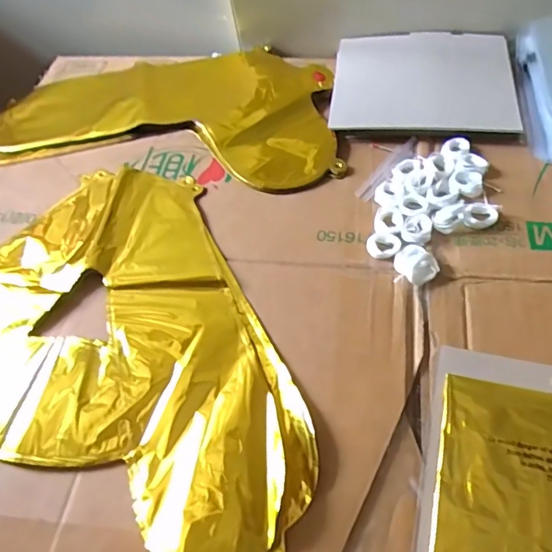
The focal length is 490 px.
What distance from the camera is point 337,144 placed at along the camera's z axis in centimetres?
51.3

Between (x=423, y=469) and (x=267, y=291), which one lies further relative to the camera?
(x=267, y=291)

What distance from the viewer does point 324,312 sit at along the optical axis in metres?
0.403

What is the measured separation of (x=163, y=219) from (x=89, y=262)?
78 millimetres

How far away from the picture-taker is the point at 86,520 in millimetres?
331

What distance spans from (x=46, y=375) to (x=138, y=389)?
0.077 m

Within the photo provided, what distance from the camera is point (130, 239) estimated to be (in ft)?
1.533

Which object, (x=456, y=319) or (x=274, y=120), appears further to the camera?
(x=274, y=120)

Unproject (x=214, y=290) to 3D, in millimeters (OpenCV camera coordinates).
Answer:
(-52, 13, 426)

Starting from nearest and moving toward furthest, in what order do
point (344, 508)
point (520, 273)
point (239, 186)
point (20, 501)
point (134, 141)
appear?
1. point (344, 508)
2. point (20, 501)
3. point (520, 273)
4. point (239, 186)
5. point (134, 141)

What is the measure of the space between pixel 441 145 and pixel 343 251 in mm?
167

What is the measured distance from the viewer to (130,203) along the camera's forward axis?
1.627 ft

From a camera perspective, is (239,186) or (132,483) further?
(239,186)

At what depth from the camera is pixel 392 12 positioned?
0.671m

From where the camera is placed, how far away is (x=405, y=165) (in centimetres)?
48.3

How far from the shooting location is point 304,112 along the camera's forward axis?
1.802 ft

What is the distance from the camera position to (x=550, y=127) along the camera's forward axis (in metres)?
0.467

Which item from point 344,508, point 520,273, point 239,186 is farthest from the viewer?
point 239,186

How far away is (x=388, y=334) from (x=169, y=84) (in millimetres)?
433

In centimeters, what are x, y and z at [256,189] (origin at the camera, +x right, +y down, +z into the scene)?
(-1.8, -8.7, 49.7)

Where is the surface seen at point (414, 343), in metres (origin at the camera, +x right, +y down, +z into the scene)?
(0.110, 0.053, 0.377)

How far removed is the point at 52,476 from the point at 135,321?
0.126 meters

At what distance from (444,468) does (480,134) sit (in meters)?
0.346
